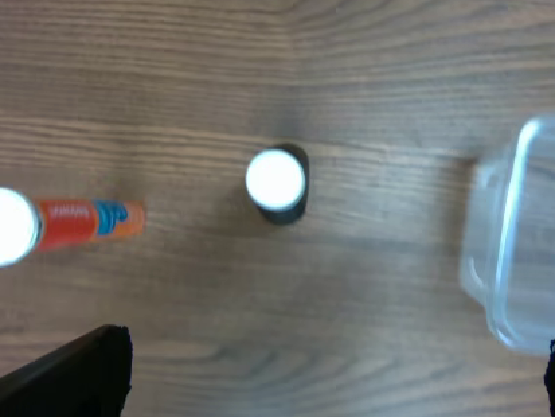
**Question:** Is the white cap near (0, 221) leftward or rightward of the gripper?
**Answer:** Looks like left.

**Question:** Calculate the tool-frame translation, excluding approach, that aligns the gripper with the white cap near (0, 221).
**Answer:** You'd move 15.3 centimetres to the left and 2.5 centimetres down.

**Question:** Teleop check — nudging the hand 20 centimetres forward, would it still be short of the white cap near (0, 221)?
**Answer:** No

